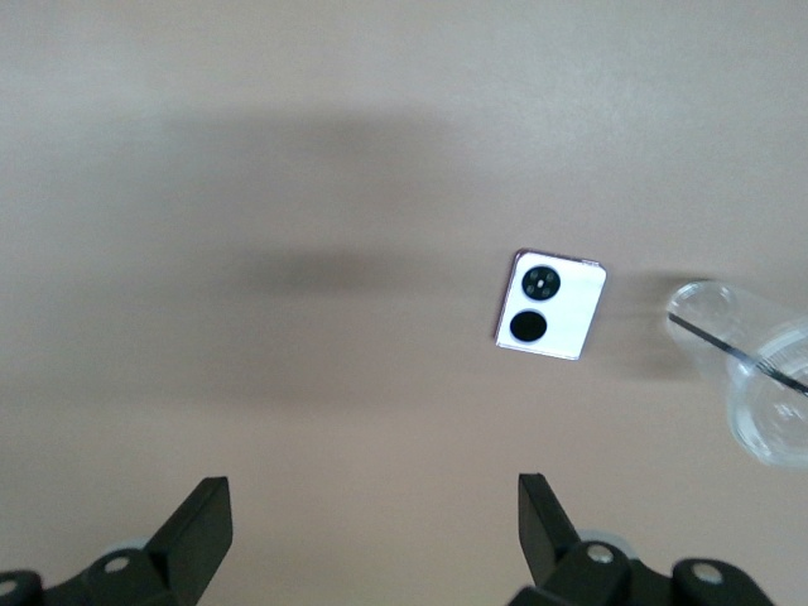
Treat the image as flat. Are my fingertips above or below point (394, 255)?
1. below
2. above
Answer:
1
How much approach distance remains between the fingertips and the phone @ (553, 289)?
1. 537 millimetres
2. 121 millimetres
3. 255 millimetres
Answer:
3
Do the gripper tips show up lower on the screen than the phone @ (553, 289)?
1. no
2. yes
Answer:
2
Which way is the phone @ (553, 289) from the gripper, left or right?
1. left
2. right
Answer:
2
